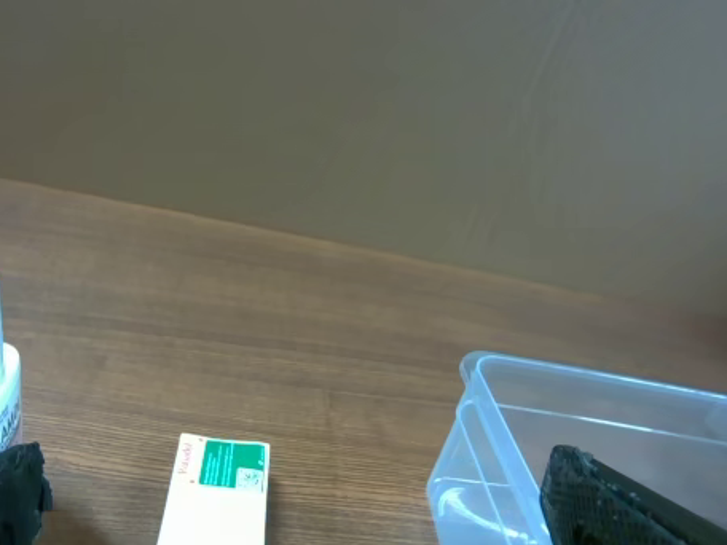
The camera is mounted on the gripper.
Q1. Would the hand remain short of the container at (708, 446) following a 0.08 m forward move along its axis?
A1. Yep

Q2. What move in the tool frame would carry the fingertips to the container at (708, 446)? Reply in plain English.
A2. The fingertips will meet the container at (708, 446) after a gripper-frame move of 0.259 m right, 0.160 m down and 0.176 m forward.

